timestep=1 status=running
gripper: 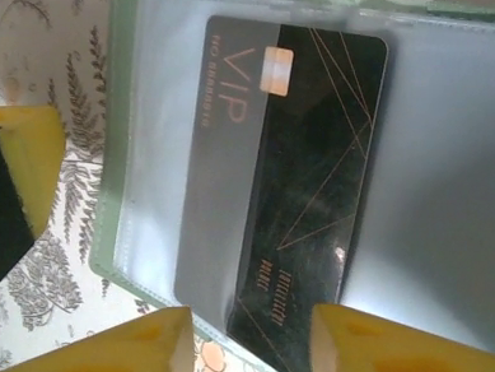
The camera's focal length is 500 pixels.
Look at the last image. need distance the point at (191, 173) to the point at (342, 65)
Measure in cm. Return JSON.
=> {"answer_cm": 6.1}
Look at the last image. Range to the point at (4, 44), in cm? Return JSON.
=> {"answer_cm": 23.1}
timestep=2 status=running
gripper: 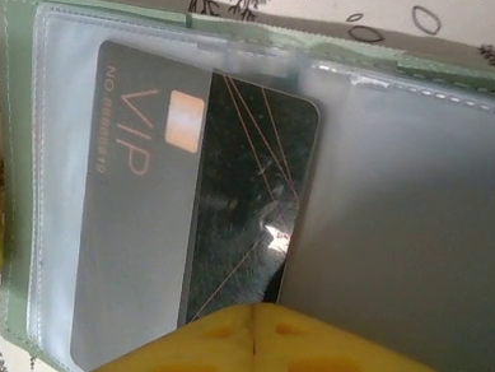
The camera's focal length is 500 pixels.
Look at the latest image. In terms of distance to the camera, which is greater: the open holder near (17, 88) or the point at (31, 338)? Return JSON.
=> {"answer": "point at (31, 338)"}
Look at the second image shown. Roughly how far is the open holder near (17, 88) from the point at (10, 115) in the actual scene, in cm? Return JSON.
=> {"answer_cm": 0.9}
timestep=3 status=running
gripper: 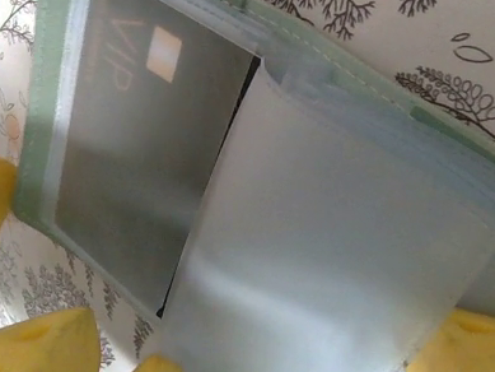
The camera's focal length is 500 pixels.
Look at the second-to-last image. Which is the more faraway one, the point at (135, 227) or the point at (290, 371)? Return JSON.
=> {"answer": "point at (135, 227)"}
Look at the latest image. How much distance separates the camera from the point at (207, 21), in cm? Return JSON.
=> {"answer_cm": 10.3}
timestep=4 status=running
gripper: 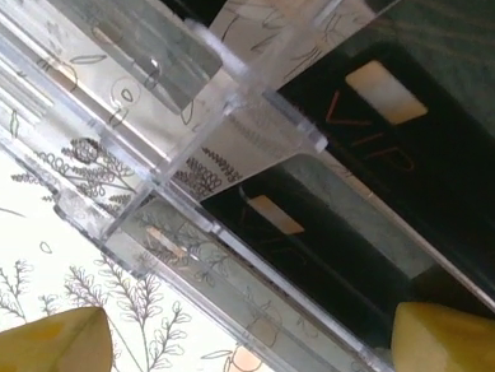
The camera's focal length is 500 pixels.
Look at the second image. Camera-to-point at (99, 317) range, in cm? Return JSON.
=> {"answer_cm": 13.5}
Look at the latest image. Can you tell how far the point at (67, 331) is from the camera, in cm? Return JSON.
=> {"answer_cm": 8.2}
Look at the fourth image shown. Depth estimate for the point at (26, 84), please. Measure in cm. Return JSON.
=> {"answer_cm": 13.4}
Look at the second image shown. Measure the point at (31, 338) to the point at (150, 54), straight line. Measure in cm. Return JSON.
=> {"answer_cm": 10.4}
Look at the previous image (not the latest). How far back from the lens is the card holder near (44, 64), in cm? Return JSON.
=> {"answer_cm": 13.6}
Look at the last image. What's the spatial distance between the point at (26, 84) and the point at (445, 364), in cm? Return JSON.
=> {"answer_cm": 12.0}
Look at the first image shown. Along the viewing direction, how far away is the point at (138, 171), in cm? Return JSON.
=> {"answer_cm": 17.4}
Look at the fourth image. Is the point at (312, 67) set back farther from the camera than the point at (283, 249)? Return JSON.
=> {"answer": false}
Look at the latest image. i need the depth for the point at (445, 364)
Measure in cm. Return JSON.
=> {"answer_cm": 7.4}
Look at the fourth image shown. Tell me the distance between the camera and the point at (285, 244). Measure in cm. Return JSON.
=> {"answer_cm": 10.4}
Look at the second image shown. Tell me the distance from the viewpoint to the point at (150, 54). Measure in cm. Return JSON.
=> {"answer_cm": 10.6}
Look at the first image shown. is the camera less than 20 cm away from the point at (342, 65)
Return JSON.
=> {"answer": true}
